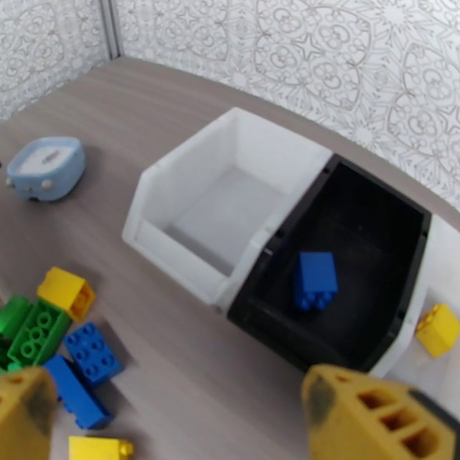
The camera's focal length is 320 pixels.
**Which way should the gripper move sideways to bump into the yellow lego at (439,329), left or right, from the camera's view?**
Right.

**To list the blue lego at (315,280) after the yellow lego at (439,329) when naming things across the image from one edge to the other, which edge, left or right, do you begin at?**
Right.

